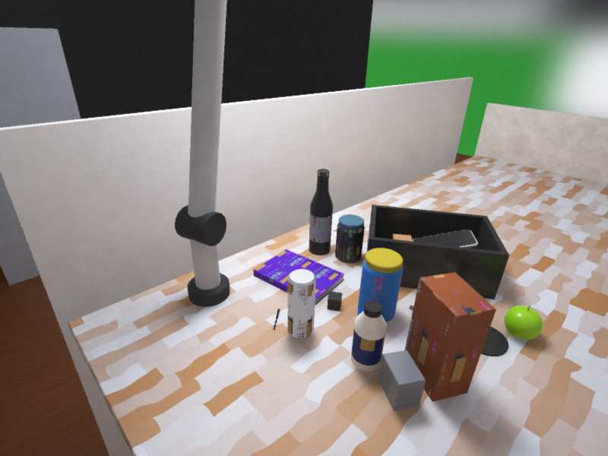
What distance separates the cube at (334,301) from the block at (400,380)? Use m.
~0.248 m

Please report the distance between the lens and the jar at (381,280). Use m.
The jar at (381,280) sits about 0.699 m away.

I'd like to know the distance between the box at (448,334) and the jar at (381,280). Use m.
It comes to 0.186 m.

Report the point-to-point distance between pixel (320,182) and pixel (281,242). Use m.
That's roughly 0.234 m.

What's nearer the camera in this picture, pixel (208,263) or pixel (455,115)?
Pixel (208,263) is closest.

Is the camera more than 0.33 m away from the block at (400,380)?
yes

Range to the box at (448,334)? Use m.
Looks like 0.532 m.

